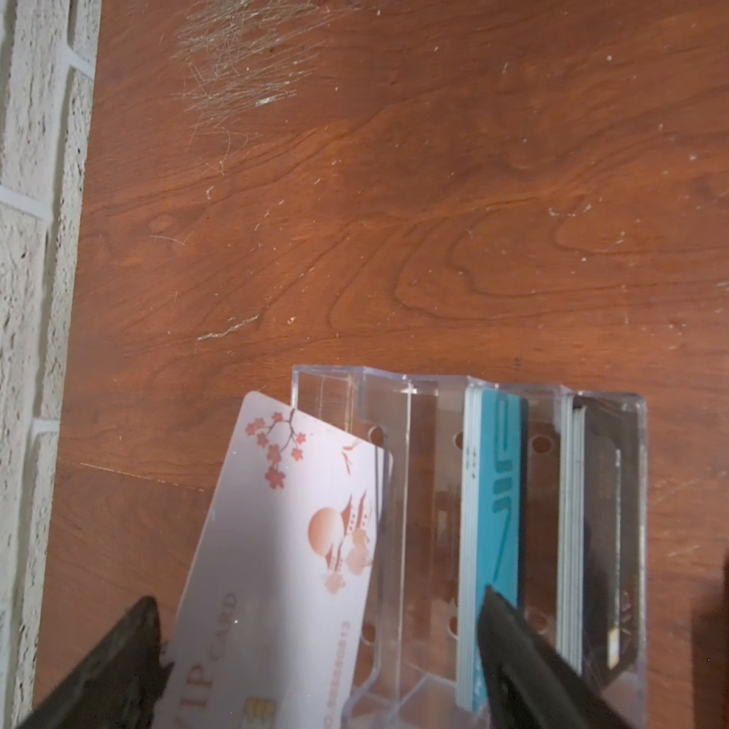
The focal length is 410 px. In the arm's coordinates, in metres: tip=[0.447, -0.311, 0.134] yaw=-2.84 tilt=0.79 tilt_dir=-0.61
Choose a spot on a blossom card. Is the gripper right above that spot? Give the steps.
Blossom card: at (285, 554)
Where the gripper would land: (371, 576)
Offset right in the picture ~ -0.015 m
Offset up in the picture ~ 0.009 m
Picture right, in the arm's axes = (cos(yaw), sin(yaw)) = (cos(-2.84), sin(-2.84)) = (-0.955, -0.297)
Picture up, in the arm's axes = (-sin(yaw), cos(yaw)) = (0.297, -0.955)
Move = offset right * picture right + offset up * picture up = -0.015 * (-0.955, -0.297) + 0.009 * (0.297, -0.955) = (0.017, -0.004) m
Target = tip + move = (0.447, -0.311) + (0.017, -0.004) = (0.464, -0.315) m
Distance to move = sqrt(0.017**2 + (-0.004)**2) = 0.017 m
Lined up (within 0.02 m)? 0.017 < 0.02, so yes
